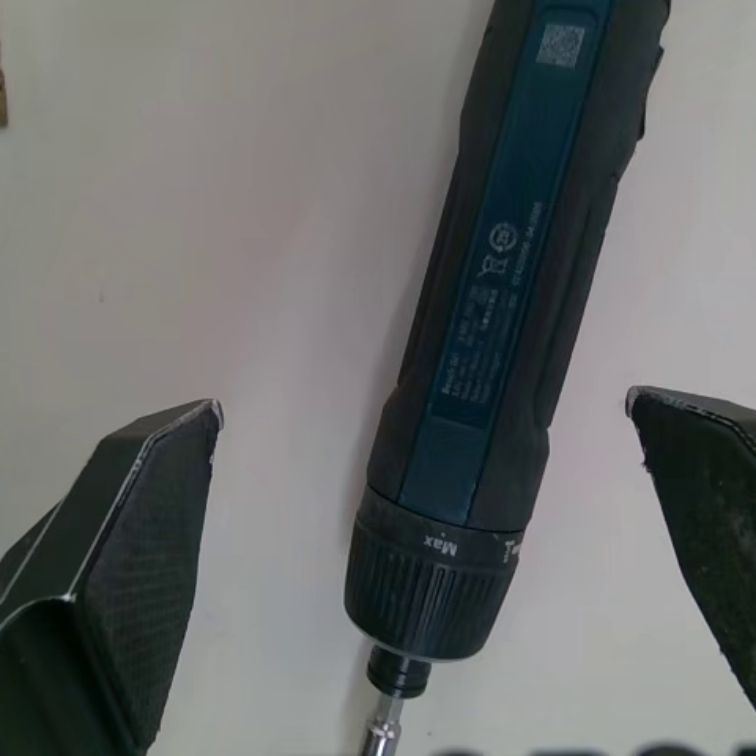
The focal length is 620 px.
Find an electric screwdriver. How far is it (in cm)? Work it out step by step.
Location: (509, 315)
Opposite edges: (414, 317), (570, 358)
Apparent span = √((570 − 414)² + (358 − 317)²) = 161 px
Real span ≈ 3.4 cm
Depth = focal length × real span / apparent span = 620 × 3.4 / 161 = 13.1 cm
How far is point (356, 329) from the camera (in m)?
0.15
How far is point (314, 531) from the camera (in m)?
0.16
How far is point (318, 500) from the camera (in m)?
0.16
